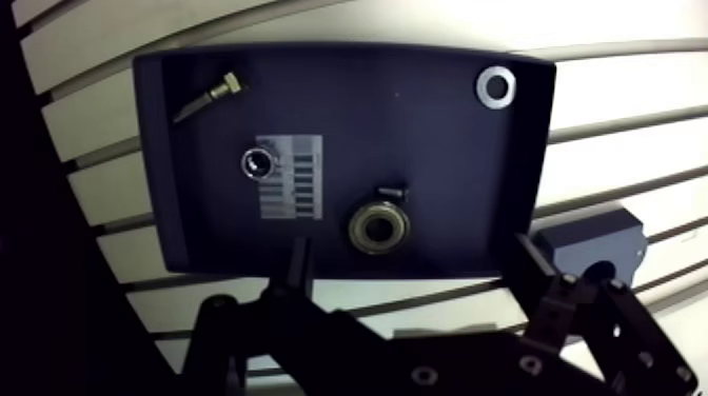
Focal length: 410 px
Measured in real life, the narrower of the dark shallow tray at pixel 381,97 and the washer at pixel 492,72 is the washer.
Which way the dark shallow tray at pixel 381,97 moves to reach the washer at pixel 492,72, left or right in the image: right.
